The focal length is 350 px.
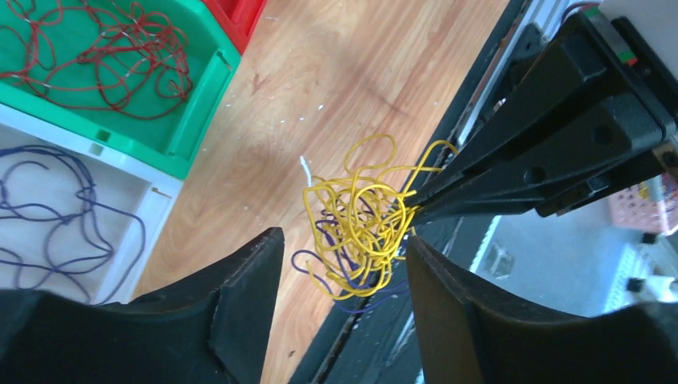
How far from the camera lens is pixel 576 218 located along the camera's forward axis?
1.945ft

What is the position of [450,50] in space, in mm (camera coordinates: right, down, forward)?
(142, -195, 464)

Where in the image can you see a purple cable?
[88,194]

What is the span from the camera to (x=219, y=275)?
0.091 metres

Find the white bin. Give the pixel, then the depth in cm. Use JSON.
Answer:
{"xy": [161, 200], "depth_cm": 26.9}

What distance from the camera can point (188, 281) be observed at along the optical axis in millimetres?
88

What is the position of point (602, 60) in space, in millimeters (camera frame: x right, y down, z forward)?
(99, -52, 131)

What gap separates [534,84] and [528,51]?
1.490ft

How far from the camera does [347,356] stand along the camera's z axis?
0.389 m

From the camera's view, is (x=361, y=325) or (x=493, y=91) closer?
(x=361, y=325)

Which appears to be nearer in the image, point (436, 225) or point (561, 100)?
point (561, 100)

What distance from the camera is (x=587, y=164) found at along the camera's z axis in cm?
13.7

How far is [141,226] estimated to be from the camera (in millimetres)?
258

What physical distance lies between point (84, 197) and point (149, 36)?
0.456 feet

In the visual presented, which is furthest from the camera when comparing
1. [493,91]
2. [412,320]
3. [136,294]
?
[493,91]

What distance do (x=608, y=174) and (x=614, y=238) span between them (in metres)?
0.626

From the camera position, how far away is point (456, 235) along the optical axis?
18.17 inches

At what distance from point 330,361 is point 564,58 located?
36.2 cm

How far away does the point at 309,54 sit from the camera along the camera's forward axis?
369 mm
